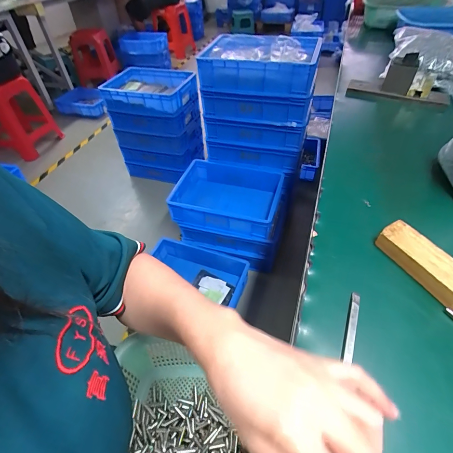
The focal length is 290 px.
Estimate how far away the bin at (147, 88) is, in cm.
143.1
